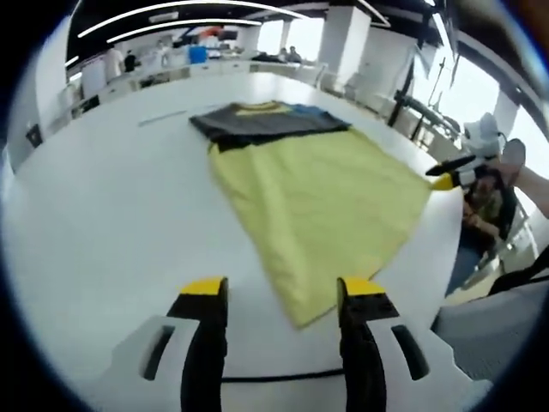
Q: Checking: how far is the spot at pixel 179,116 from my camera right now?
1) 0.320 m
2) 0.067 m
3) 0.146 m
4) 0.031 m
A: 1)
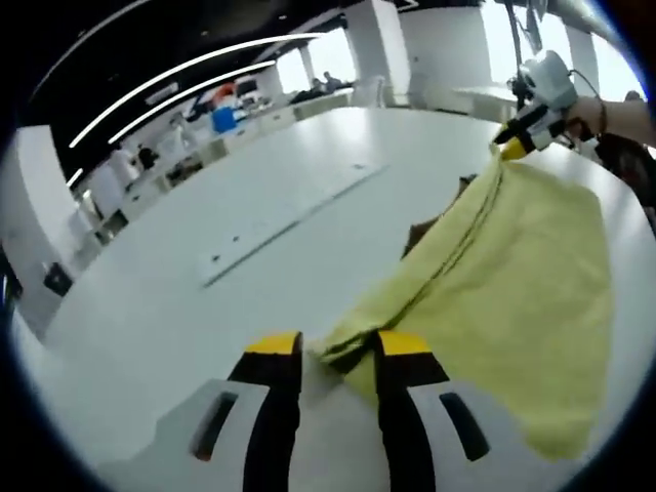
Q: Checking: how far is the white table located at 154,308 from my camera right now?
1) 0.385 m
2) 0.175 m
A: 2)
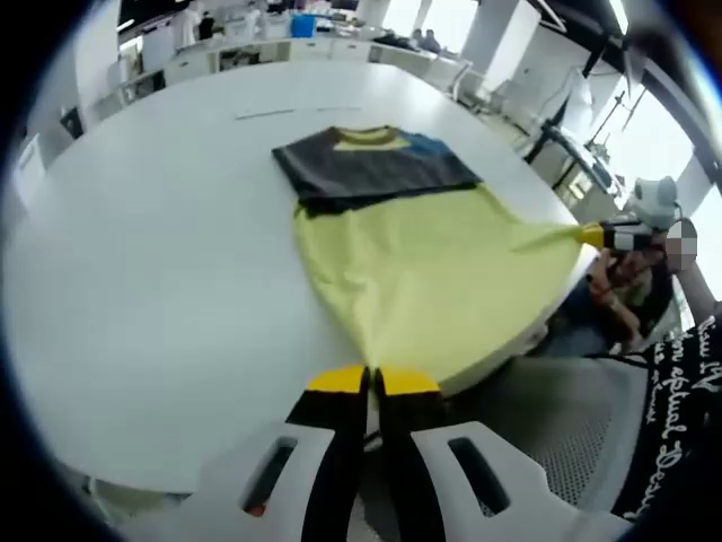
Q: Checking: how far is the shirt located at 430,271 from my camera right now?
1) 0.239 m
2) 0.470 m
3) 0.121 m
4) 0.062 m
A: 1)
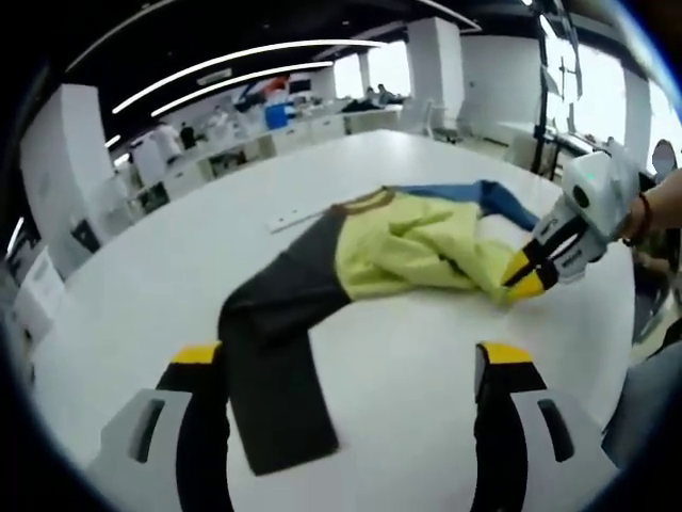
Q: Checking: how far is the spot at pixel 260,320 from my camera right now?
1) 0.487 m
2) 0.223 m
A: 2)
